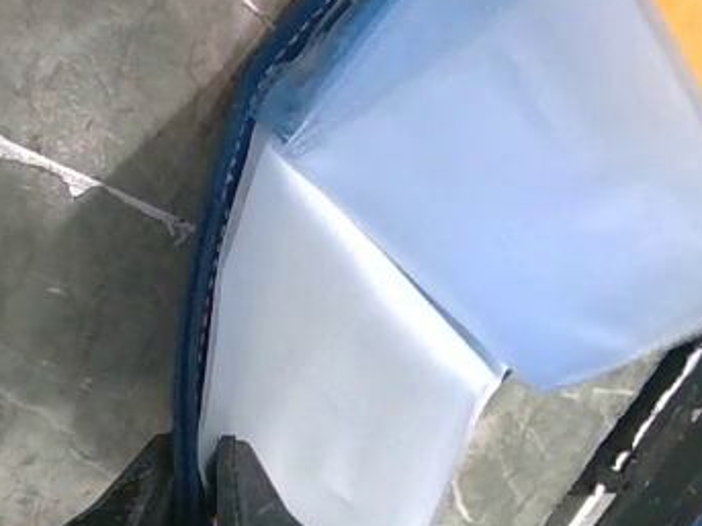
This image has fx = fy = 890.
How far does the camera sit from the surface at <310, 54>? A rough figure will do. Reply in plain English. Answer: 148mm.
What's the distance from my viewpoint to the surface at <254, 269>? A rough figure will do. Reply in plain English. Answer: Somewhere near 158mm.
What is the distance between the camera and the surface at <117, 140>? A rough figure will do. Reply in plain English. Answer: That's 141mm.
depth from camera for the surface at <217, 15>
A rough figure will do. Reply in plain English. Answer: Close to 143mm.
